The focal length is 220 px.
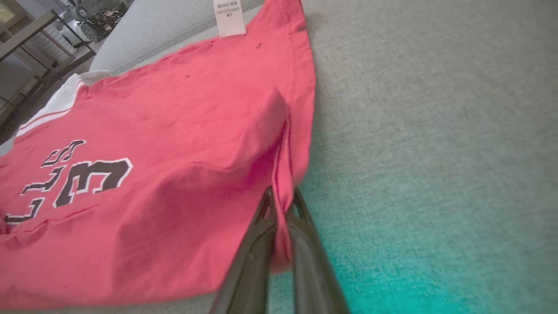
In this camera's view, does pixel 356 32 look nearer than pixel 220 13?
Yes

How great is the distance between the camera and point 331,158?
0.11 m

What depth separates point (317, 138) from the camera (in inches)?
4.75

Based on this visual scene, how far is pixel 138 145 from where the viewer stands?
0.16m

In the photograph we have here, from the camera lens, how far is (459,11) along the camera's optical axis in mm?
139

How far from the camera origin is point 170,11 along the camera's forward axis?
0.47 m

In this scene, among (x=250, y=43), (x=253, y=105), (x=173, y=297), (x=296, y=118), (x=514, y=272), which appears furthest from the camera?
(x=250, y=43)

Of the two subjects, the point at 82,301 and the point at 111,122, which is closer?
the point at 82,301

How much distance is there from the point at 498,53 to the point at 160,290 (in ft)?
0.71

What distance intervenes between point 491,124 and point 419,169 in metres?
0.04

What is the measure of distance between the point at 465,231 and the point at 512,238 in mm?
15

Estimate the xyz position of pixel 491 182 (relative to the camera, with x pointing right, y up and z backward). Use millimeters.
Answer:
(87, -3, -86)

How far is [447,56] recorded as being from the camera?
0.12 metres

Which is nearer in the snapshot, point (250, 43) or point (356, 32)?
point (356, 32)

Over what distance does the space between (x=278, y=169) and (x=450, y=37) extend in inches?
5.48

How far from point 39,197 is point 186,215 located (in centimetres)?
17.5

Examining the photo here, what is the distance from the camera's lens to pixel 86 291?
0.10 m

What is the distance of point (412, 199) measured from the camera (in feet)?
0.30

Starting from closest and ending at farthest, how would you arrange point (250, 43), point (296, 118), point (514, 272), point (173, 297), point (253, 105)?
point (514, 272)
point (173, 297)
point (296, 118)
point (253, 105)
point (250, 43)

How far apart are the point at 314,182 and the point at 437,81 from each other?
89 millimetres

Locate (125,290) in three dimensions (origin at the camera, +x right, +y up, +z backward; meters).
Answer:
(-0.073, -0.055, -0.099)

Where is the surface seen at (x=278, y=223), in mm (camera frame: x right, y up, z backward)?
(0, -19, -82)

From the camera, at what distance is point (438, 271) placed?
7.8 cm
